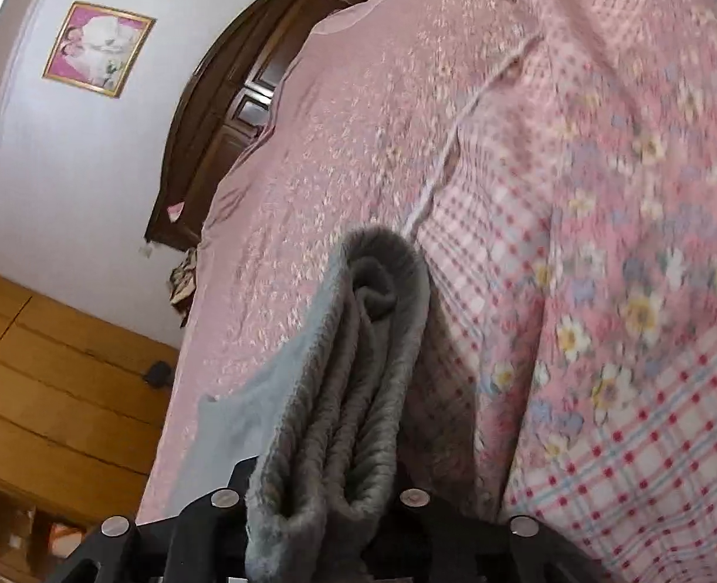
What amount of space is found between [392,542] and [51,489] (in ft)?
8.616

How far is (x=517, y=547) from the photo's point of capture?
2.33 inches

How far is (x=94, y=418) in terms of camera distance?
6.447 ft

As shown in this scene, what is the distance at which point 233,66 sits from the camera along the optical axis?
184.5cm

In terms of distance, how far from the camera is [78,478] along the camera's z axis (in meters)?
1.603

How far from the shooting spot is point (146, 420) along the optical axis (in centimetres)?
224.8

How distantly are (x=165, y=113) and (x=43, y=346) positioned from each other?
2015 millimetres

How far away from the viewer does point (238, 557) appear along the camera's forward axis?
61 millimetres

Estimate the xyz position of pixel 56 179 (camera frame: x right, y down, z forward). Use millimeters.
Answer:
(-2258, -965, 1982)

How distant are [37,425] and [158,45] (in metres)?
2.679

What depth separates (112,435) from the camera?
6.489 ft

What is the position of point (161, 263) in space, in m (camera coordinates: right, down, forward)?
(-1.508, -0.250, 2.522)

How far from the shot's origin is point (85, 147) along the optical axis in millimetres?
1928

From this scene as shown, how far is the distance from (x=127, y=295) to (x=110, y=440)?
1235mm

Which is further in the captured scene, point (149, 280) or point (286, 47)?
point (149, 280)

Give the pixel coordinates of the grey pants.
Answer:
(349,388)

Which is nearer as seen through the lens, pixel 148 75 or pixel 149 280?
pixel 148 75
